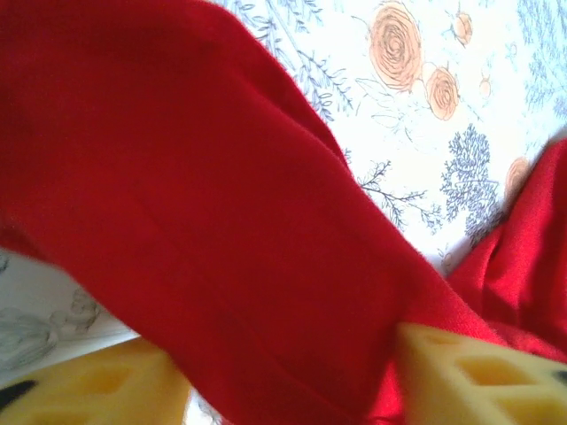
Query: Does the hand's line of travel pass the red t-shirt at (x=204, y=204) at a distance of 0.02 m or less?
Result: No.
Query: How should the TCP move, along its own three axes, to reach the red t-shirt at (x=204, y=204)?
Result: 0.024 m to the left / 0.034 m up / 0.015 m forward.
